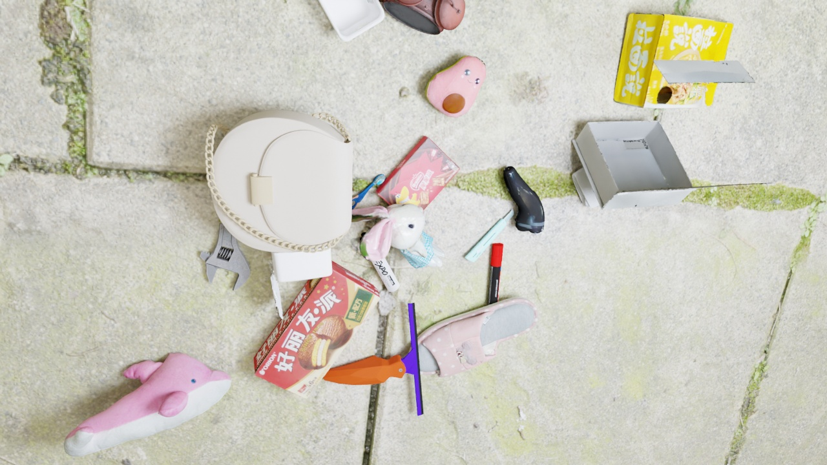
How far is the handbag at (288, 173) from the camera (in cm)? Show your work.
Opposite edges: (206, 179), (352, 179)
Physical span across the line of sight: about 22.4 cm
Span in the image = 352 - 206 = 146 px
Focal length: about 590 px
Depth = focal length * physical span / span in the image = 590 * 22.4 / 146 = 90.5 cm
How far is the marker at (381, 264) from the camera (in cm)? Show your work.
Opposite edges: (362, 241), (396, 290)
Physical span across the line of sight: about 11.0 cm
Span in the image = sqrt((396 - 362)^2 + (290 - 241)^2) = 60 px
Depth = focal length * physical span / span in the image = 590 * 11.0 / 60 = 108.2 cm
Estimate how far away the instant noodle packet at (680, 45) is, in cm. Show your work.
Opposite edges: (619, 57), (725, 57)
Physical span across the line of sight: about 19.8 cm
Span in the image = 725 - 619 = 106 px
Depth = focal length * physical span / span in the image = 590 * 19.8 / 106 = 110.2 cm
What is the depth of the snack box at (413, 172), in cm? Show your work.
Opposite edges: (438, 147), (388, 204)
Physical span across the line of sight: about 13.6 cm
Span in the image = sqrt((438 - 388)^2 + (204 - 147)^2) = 76 px
Depth = focal length * physical span / span in the image = 590 * 13.6 / 76 = 105.6 cm
